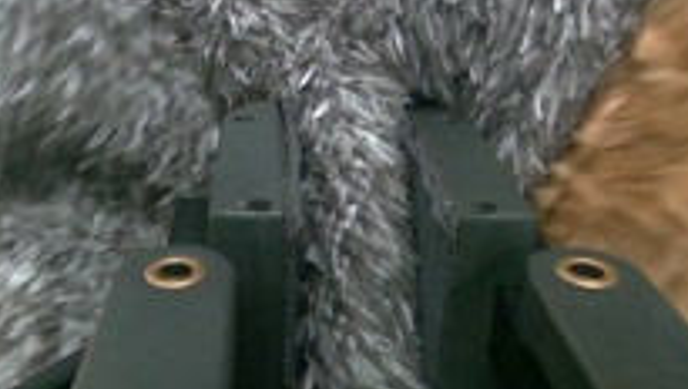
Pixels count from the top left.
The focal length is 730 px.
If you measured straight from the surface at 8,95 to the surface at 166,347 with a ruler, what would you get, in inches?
About 2.1in apart.
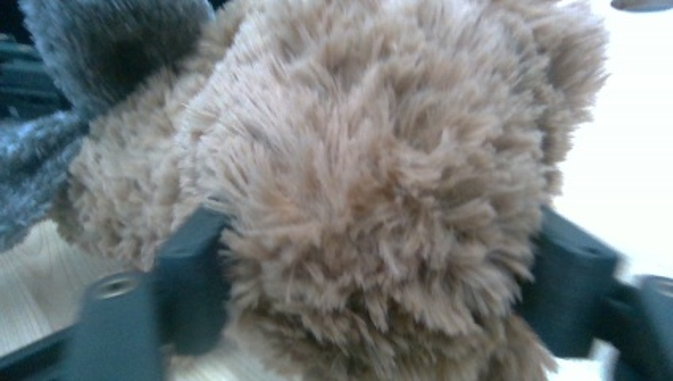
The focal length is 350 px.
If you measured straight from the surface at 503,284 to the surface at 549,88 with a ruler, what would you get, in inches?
About 1.8in apart.
